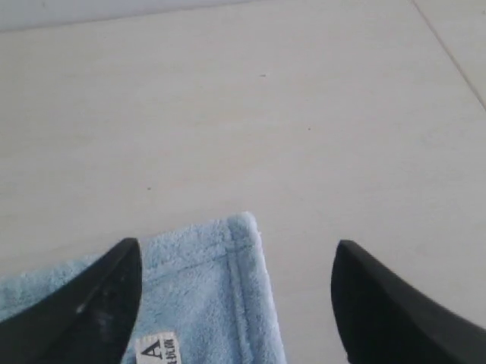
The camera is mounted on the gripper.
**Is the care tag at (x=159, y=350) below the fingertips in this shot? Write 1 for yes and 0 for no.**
1

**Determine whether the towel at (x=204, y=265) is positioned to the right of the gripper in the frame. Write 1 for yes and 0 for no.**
0

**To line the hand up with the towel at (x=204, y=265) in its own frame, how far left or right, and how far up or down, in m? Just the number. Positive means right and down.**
(-0.020, 0.056)

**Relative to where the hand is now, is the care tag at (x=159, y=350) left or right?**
left

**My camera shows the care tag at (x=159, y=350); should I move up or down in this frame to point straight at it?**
down

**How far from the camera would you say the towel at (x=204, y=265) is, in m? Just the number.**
0.215

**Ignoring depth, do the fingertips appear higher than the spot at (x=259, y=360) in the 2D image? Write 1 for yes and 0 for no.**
1

